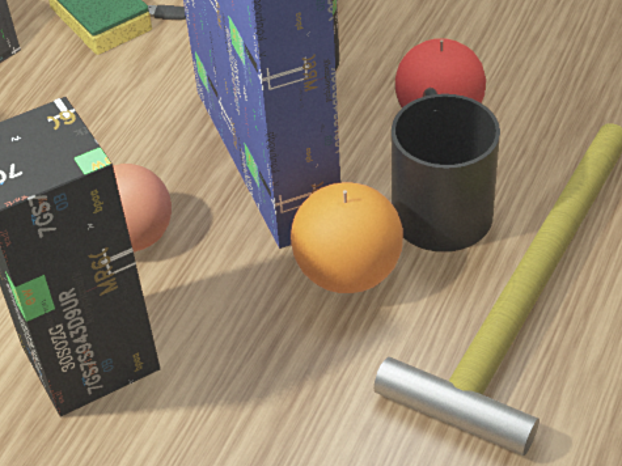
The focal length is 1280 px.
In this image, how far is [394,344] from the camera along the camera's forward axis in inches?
35.79

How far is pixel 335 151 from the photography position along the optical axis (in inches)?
36.45

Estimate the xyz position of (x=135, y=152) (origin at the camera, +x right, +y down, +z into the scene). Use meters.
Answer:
(-0.144, -0.066, 1.058)

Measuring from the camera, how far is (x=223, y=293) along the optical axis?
37.39 inches

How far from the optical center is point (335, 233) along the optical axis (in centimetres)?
89.2

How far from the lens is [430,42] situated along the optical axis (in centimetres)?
103.1

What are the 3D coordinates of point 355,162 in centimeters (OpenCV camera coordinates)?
(3.6, -5.7, 103.6)

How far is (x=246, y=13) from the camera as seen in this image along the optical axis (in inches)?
32.80

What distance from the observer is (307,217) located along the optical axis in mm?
907

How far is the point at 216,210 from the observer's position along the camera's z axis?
3.309 ft

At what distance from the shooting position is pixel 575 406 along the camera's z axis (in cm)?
86.6

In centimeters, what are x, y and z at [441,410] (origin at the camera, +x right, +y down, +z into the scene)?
(8.7, 11.8, 84.6)
